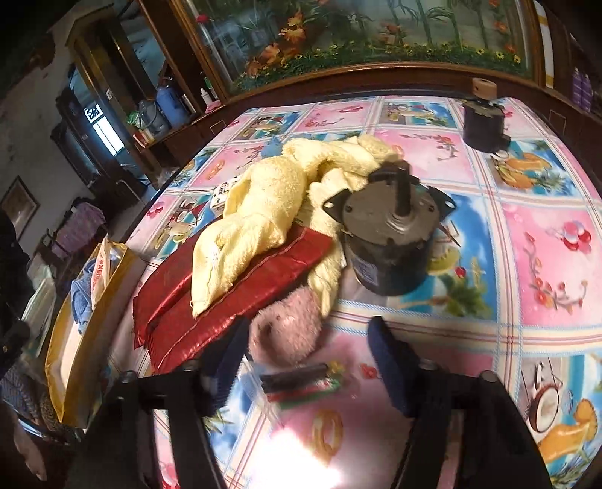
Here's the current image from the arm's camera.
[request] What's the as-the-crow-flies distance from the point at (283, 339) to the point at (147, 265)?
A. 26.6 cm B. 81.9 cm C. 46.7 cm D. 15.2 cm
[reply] A.
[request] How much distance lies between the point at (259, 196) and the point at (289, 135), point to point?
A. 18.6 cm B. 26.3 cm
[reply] B.
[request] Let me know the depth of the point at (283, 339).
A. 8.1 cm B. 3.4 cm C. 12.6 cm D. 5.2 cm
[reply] C.
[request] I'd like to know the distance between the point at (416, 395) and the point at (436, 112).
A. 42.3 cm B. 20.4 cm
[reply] A.
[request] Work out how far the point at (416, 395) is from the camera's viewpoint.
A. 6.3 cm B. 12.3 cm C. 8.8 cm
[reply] A.
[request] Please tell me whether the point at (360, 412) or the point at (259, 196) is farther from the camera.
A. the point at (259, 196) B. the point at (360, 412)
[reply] A.
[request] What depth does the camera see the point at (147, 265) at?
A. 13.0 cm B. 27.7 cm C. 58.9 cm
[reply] B.
